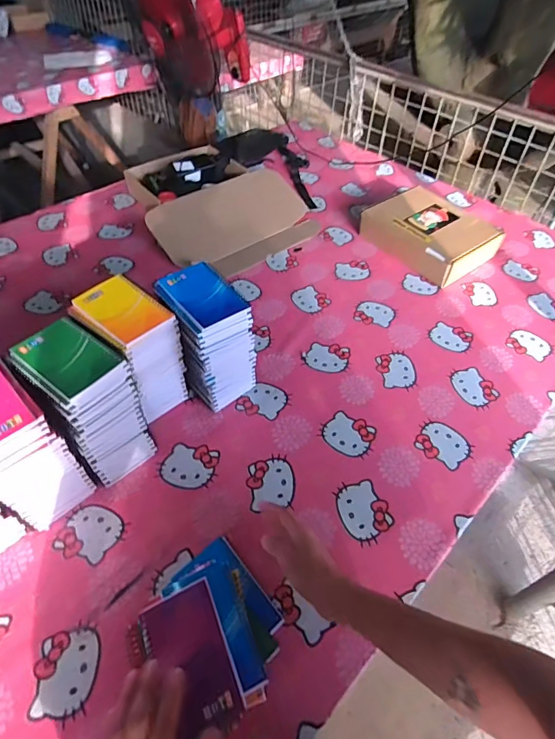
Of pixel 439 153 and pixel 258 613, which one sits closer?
pixel 258 613

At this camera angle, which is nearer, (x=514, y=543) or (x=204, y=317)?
(x=204, y=317)

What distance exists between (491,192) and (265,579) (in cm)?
123.5

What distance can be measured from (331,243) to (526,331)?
0.495 m

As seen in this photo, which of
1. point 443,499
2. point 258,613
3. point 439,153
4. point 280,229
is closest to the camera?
point 258,613

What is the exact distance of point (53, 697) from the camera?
521 mm

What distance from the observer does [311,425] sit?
73.8 centimetres

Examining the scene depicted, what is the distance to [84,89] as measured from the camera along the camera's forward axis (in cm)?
194.4

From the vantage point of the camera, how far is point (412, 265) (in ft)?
3.293

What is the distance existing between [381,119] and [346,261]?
69.5cm

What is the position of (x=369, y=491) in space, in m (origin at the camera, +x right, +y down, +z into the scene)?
(0.142, 0.183, 0.667)

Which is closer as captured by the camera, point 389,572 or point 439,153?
point 389,572

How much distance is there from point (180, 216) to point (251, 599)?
2.705ft

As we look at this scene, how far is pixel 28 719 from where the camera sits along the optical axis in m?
0.510

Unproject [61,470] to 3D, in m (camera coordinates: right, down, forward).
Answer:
(-0.286, 0.132, 0.596)

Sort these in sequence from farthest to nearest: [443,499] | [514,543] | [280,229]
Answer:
1. [514,543]
2. [280,229]
3. [443,499]

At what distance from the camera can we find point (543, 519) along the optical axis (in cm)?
159.0

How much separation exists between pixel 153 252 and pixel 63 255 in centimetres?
21.7

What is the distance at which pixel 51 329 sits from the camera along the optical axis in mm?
593

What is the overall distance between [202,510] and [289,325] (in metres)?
0.402

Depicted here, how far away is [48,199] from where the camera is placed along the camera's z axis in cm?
221.9

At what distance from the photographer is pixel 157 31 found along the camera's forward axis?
4.630 ft

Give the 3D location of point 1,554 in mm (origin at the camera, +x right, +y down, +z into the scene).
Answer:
(-374, 249, 622)
